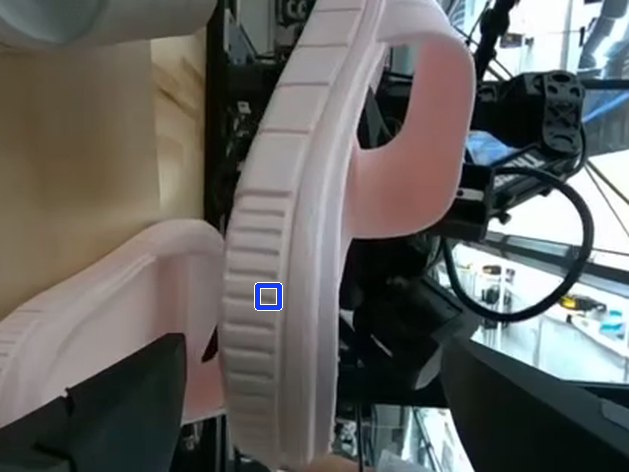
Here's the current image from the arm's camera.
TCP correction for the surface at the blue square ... left: 1 cm, then up: 1 cm
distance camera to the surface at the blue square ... 11 cm
